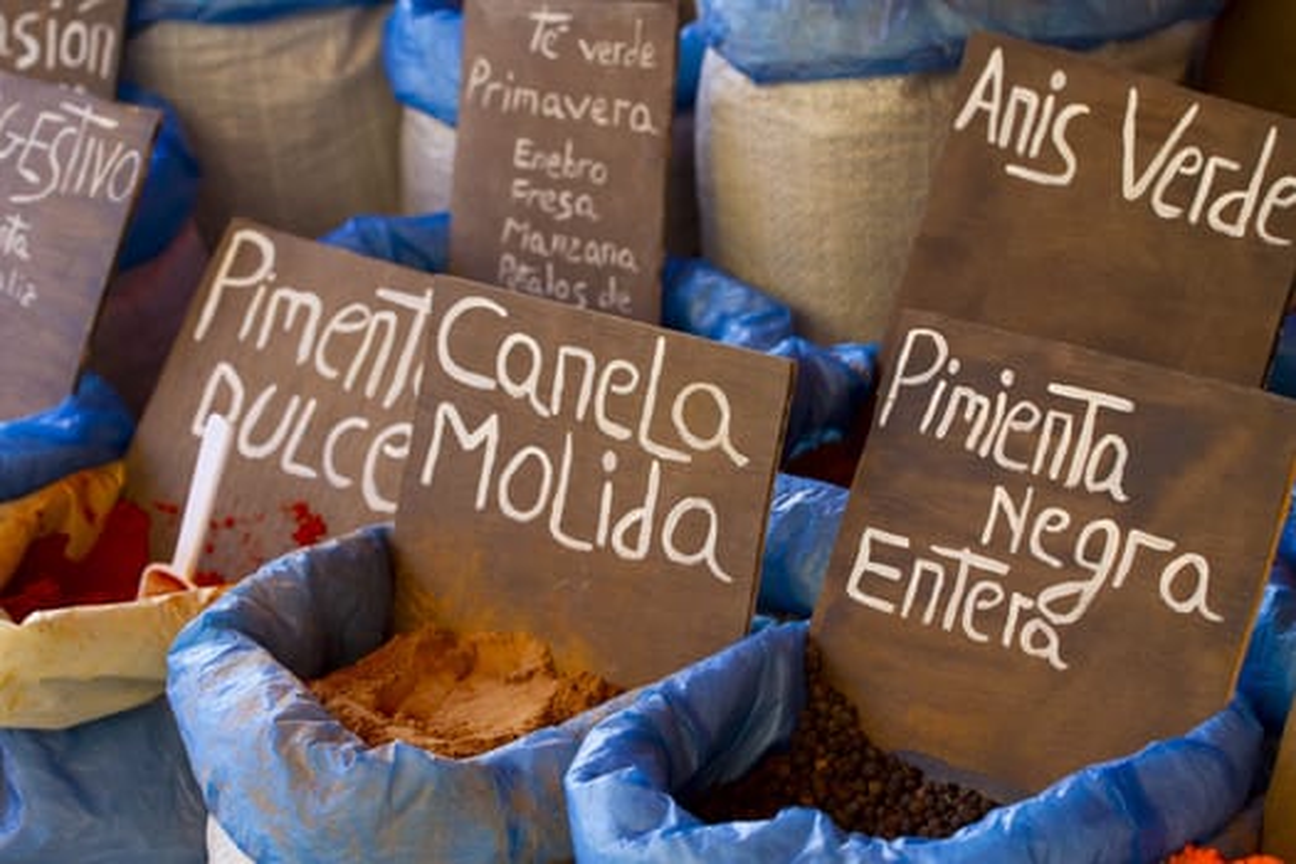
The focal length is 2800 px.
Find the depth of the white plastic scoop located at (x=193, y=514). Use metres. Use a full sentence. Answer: The camera is separated from the white plastic scoop located at (x=193, y=514) by 1.887 m.
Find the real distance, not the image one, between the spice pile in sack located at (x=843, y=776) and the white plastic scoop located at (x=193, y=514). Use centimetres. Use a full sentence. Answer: Measured point to point, the spice pile in sack located at (x=843, y=776) and the white plastic scoop located at (x=193, y=514) are 48.4 cm apart.
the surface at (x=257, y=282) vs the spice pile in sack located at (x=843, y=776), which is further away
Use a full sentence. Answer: Of the surface at (x=257, y=282) and the spice pile in sack located at (x=843, y=776), the one farther from the camera is the surface at (x=257, y=282).
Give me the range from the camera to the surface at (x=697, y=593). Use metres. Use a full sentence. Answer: The camera is separated from the surface at (x=697, y=593) by 1.762 m.
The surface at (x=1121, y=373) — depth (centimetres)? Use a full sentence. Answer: The surface at (x=1121, y=373) has a depth from the camera of 167.2 cm.
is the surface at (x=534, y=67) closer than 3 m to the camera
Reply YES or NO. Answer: YES
